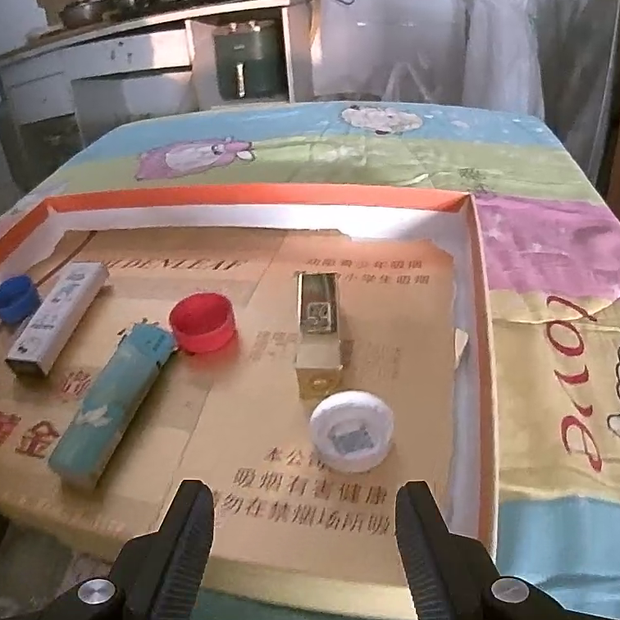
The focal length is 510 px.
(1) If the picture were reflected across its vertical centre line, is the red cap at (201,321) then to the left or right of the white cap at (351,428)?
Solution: Right
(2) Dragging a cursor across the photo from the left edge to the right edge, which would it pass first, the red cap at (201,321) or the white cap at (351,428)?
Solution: The red cap
